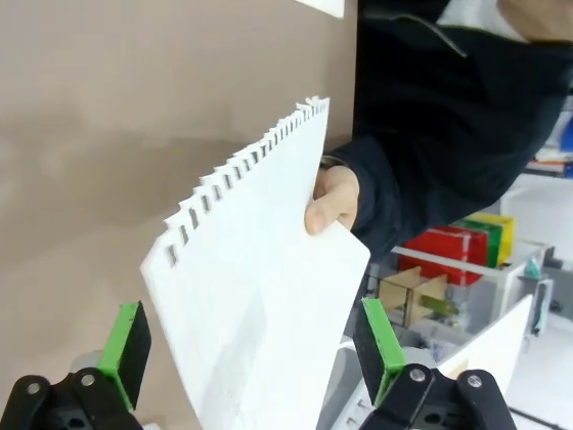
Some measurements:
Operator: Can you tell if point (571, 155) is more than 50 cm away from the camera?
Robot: yes
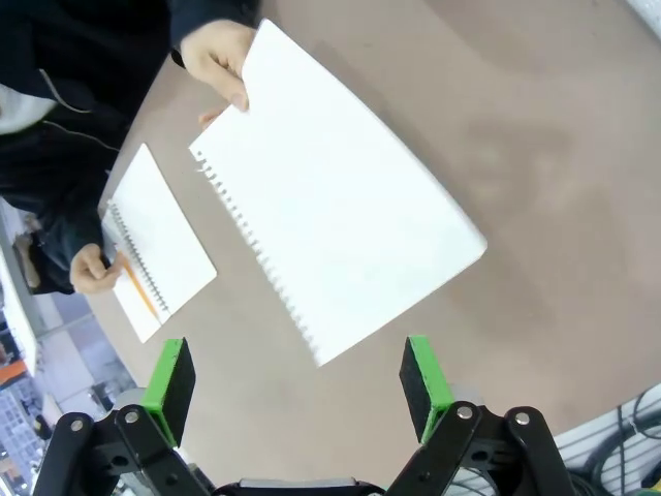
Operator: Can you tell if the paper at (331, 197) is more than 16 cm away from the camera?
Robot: yes
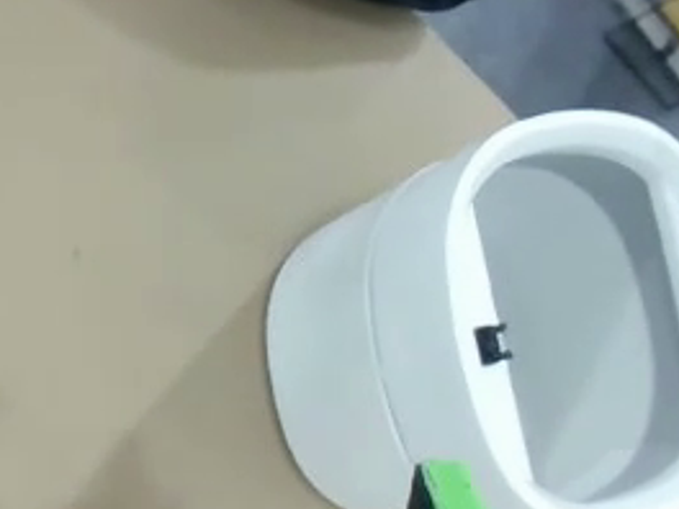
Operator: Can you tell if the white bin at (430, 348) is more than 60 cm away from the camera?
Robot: no
